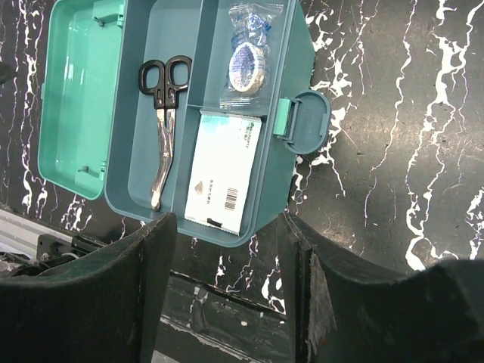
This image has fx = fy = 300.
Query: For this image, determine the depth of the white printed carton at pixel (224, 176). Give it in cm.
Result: It's 25.7 centimetres away.
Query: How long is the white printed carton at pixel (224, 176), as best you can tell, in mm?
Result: My estimate is 98 millimetres.
